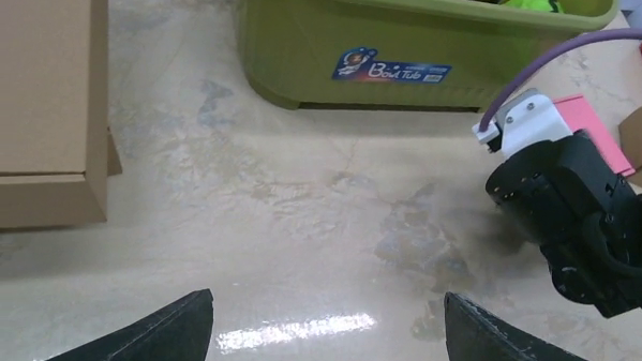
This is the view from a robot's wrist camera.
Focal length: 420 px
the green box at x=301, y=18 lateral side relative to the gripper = left
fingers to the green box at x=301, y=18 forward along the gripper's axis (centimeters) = 25.3
